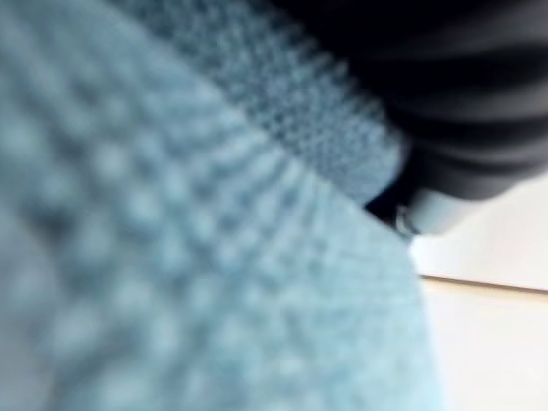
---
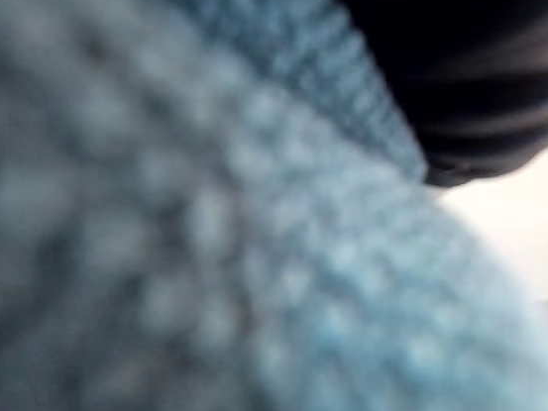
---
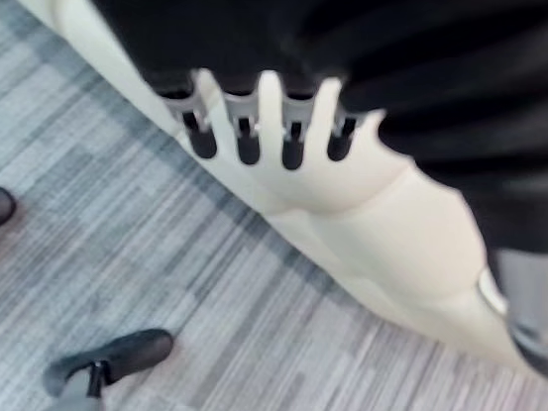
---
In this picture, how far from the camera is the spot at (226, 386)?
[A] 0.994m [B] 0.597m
B
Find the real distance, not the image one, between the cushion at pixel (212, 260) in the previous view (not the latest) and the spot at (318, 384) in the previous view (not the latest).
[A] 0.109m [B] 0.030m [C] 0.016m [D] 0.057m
C
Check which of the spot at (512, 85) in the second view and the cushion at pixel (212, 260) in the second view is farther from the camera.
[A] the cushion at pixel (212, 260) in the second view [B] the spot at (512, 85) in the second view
B
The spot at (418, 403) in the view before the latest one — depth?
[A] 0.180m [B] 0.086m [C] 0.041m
C
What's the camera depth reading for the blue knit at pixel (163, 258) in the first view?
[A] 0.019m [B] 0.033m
B
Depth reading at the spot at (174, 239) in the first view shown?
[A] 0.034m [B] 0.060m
A
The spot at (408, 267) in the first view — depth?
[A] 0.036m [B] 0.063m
B
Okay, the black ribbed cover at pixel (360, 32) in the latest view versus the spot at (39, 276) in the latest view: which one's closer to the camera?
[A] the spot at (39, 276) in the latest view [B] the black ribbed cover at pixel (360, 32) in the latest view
B
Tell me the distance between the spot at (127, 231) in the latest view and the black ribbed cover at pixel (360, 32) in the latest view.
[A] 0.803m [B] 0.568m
B
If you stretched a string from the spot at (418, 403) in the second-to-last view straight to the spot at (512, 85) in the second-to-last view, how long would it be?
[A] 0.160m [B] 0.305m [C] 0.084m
C
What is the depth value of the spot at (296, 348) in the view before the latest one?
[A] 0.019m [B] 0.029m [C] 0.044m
B
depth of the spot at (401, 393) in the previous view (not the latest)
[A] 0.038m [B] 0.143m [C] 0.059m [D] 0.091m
A
